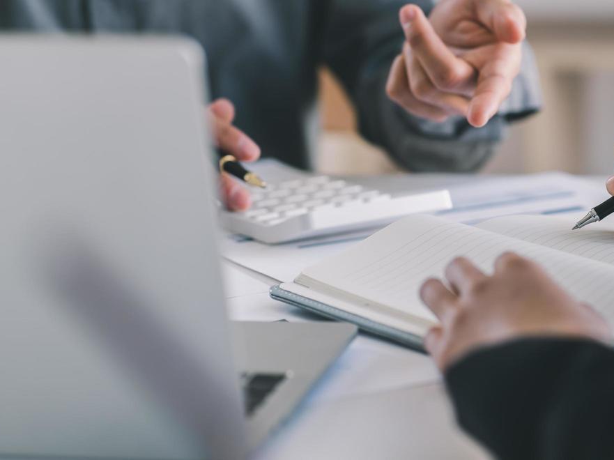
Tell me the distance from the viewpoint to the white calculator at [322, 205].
89.6 cm
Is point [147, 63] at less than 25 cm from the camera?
no
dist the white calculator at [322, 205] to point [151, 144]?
36.0 cm
